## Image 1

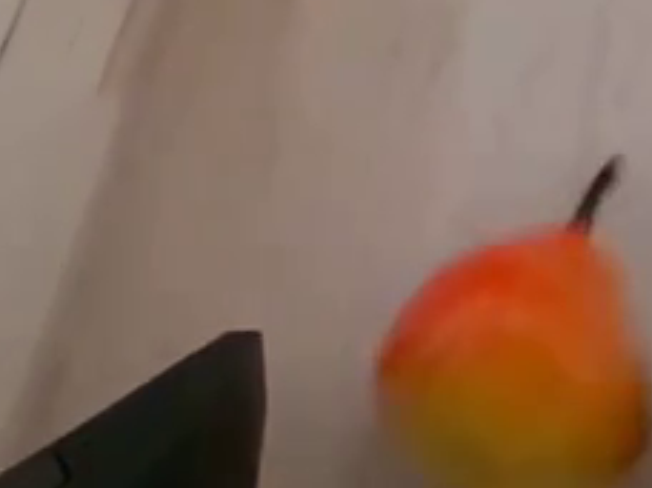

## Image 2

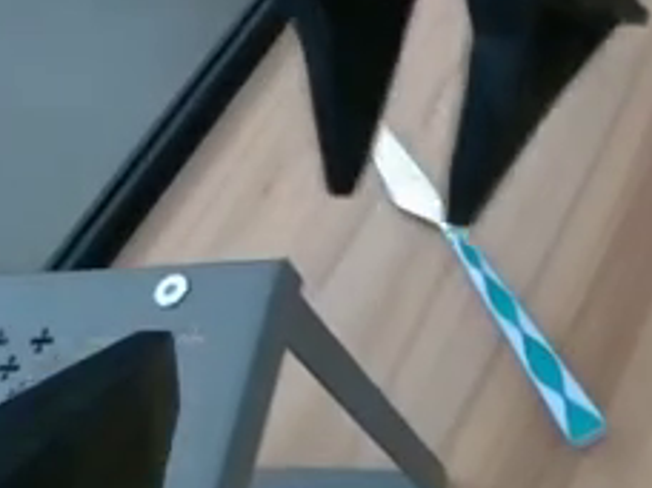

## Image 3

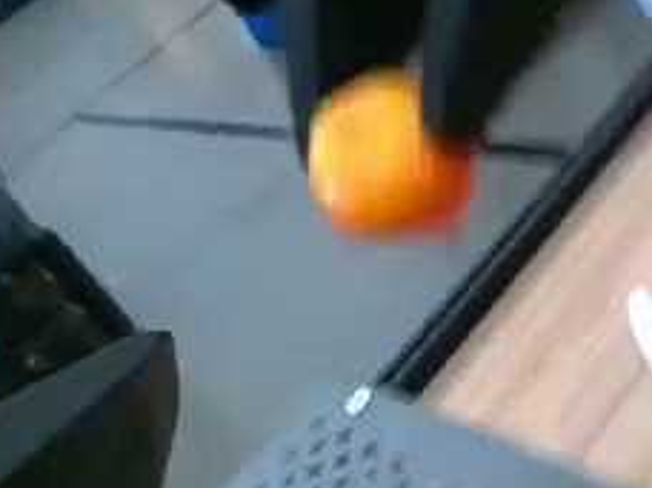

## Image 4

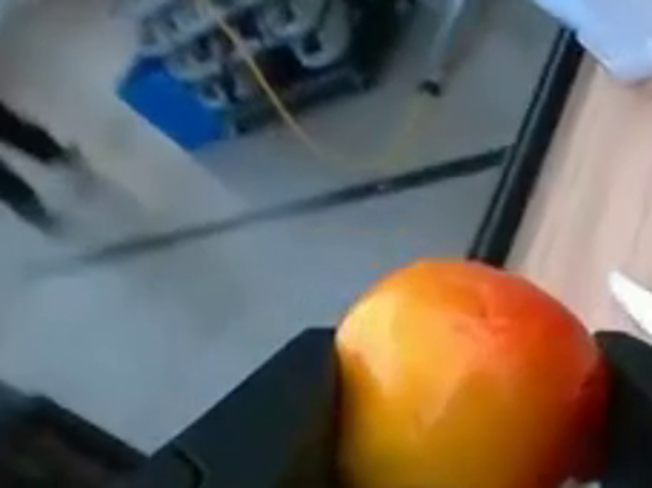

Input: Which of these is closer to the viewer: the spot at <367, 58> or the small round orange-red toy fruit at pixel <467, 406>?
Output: small round orange-red toy fruit at pixel <467, 406>
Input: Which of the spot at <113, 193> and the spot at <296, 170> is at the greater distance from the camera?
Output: spot at <113, 193>
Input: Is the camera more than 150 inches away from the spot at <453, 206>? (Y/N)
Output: N
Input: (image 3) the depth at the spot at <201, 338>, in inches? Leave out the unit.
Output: 100.0
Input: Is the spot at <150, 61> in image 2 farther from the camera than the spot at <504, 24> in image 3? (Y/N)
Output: Y
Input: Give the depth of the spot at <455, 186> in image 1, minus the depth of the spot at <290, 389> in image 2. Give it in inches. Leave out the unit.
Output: -10.9
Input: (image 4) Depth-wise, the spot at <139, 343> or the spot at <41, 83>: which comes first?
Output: spot at <139, 343>
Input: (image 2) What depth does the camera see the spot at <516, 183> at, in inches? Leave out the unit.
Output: 16.5
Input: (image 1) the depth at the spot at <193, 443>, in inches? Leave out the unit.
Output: 3.2
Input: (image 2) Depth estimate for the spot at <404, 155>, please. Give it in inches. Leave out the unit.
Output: 18.0
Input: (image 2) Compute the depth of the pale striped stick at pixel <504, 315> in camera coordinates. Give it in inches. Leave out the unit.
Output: 14.7
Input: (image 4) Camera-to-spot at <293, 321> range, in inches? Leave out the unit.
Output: 102.7
